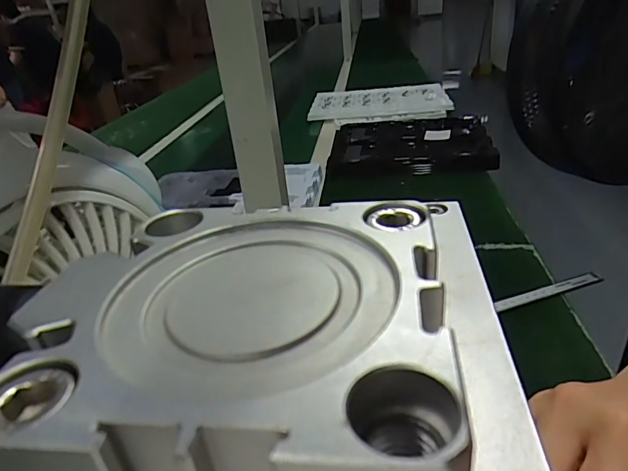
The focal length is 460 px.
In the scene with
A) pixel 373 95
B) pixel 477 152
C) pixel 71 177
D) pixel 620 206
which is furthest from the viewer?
pixel 373 95

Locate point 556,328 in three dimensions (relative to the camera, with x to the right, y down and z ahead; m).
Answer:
(0.243, 0.093, 0.458)

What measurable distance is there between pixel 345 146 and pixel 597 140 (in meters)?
0.476

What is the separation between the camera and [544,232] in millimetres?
662

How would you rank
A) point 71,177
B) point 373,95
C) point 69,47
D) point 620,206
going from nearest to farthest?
1. point 69,47
2. point 71,177
3. point 620,206
4. point 373,95

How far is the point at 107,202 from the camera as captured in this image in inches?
12.17

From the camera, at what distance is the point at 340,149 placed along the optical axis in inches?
36.92

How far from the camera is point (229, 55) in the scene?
403 mm

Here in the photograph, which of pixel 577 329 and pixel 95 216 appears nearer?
pixel 95 216

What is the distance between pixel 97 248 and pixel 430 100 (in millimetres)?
1170

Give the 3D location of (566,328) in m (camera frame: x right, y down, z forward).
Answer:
(0.253, 0.093, 0.456)

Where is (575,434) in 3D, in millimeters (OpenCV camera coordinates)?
(101, 77, 176)

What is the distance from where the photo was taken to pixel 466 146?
903mm

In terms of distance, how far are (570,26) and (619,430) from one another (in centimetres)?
50.3

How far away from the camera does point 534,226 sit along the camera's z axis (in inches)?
26.07

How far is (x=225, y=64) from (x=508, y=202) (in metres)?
0.503

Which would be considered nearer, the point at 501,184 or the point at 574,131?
the point at 574,131

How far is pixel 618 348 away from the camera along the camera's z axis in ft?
2.238

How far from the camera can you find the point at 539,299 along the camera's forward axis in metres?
0.497

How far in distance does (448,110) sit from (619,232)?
650 millimetres

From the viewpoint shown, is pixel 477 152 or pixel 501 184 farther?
pixel 477 152

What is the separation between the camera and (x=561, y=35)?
1.755 feet

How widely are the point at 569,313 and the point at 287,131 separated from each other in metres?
0.883
